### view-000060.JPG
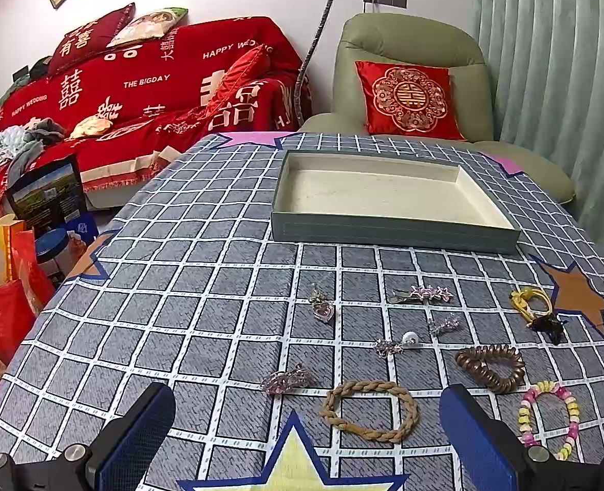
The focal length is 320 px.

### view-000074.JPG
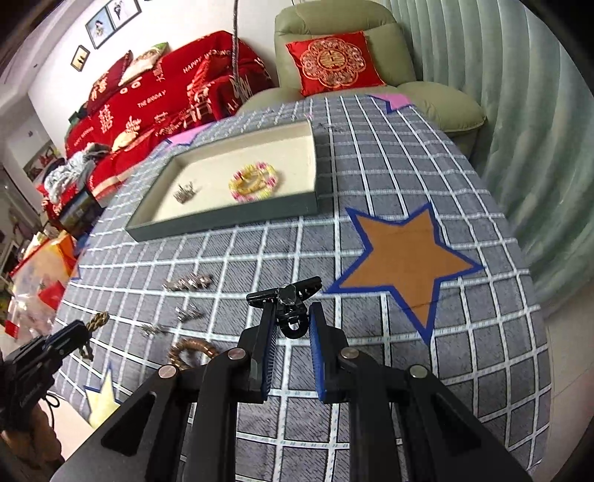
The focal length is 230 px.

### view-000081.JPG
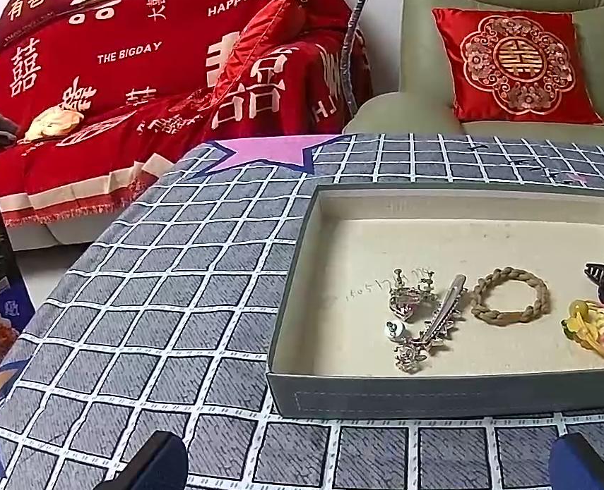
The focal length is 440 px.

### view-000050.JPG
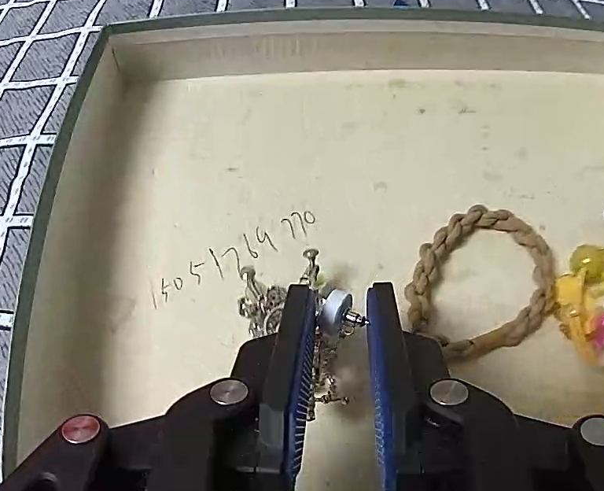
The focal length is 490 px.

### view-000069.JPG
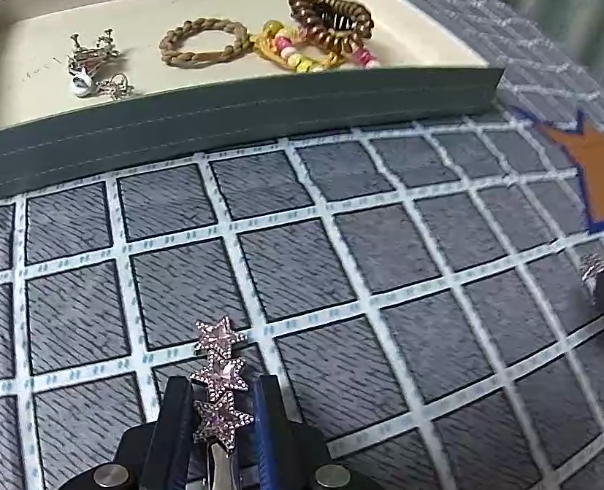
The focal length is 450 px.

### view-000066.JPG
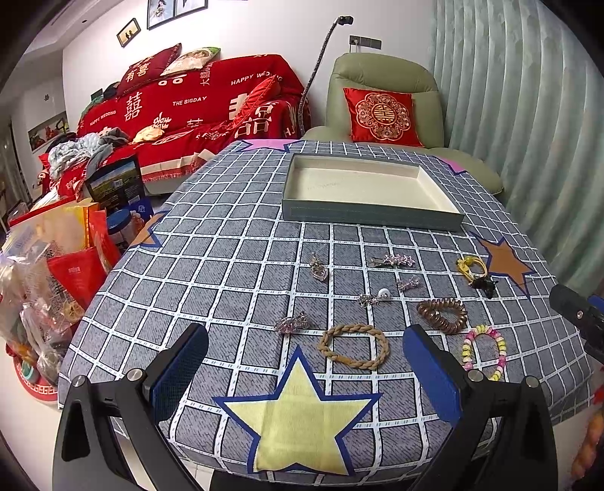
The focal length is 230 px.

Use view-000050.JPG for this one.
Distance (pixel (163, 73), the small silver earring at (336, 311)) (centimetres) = 14
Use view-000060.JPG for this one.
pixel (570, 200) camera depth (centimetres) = 80
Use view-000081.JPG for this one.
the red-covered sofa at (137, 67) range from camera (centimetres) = 157
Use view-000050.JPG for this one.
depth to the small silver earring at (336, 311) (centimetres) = 13
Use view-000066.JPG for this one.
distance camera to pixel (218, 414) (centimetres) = 15
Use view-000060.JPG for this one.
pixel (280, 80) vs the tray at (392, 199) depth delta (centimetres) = 89
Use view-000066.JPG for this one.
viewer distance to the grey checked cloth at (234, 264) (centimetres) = 27
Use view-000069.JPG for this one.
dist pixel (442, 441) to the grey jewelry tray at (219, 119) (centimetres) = 15
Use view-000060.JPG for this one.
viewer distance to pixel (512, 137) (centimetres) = 123
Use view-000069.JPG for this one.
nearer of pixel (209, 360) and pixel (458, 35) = pixel (209, 360)
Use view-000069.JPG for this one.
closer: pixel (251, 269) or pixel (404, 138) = pixel (251, 269)
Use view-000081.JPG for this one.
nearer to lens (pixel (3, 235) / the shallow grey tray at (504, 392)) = shallow grey tray at (504, 392)
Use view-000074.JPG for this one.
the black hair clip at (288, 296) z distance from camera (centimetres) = 12
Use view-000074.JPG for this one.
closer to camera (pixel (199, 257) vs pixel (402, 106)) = pixel (199, 257)
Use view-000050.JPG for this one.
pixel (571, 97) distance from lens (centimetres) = 21
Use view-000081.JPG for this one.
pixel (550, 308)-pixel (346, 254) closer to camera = pixel (550, 308)
